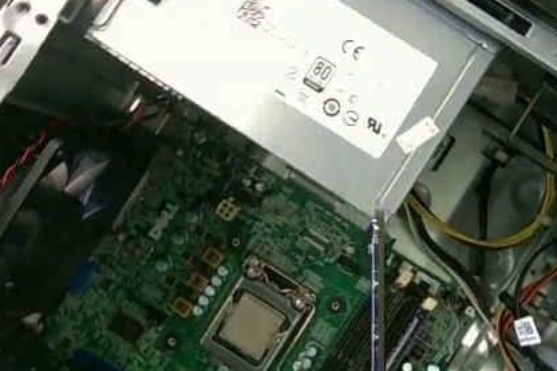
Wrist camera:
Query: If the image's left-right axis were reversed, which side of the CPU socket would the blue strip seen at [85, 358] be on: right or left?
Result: Right
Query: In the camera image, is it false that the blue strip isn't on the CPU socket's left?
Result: Yes
